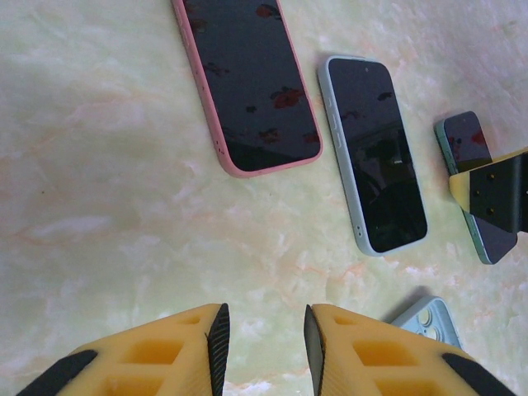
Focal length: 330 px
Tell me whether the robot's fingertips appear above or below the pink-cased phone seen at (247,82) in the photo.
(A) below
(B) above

(A)

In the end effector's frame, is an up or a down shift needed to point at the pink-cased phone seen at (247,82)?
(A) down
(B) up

(B)

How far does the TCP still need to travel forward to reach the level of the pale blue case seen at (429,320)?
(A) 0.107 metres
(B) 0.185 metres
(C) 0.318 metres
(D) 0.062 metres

(A)

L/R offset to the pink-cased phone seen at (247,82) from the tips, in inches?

0.5 inches to the left.

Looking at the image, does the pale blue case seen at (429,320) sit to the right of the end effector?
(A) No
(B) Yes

(B)

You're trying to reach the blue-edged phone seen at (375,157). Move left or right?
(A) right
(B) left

(A)

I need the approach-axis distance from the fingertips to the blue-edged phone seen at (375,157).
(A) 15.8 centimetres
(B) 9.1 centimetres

(A)

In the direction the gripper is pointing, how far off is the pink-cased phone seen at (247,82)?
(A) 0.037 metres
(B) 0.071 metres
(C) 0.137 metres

(C)

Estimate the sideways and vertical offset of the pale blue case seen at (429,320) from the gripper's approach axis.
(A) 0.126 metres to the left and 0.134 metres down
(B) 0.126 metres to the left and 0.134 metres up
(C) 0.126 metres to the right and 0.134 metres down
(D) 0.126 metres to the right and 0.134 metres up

(C)

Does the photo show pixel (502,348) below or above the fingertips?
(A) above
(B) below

(B)

